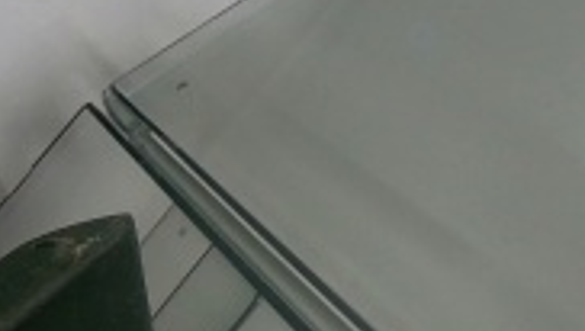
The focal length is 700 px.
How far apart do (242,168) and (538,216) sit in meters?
0.107

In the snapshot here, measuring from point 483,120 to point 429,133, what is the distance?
0.017 m

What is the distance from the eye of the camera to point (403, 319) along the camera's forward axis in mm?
170

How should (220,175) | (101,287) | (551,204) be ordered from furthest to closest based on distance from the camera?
(220,175) > (551,204) > (101,287)

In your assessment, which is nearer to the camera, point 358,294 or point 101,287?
point 101,287

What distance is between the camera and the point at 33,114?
1.122 feet

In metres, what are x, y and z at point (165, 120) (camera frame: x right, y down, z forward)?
(-0.045, -0.016, 0.277)

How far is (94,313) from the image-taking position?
0.075m

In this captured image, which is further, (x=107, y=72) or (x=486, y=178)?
(x=107, y=72)

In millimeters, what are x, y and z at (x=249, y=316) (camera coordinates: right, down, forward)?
(-12, 43, 201)

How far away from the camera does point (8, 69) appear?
1.243 ft

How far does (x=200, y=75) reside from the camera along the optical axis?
0.914 feet

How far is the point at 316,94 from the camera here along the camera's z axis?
234 millimetres

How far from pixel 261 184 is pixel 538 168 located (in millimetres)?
92

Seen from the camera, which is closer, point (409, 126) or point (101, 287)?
point (101, 287)

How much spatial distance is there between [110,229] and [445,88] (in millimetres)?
138

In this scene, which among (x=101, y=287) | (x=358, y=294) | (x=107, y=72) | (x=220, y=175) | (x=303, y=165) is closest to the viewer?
(x=101, y=287)

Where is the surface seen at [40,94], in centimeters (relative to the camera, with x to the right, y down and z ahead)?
(-10.9, -3.0, 34.6)

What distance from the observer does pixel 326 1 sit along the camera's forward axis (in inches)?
10.08

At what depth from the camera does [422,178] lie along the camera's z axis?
0.190 metres

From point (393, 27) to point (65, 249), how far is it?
16.9 centimetres

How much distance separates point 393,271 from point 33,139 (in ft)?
0.670

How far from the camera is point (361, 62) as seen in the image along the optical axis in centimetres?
22.9
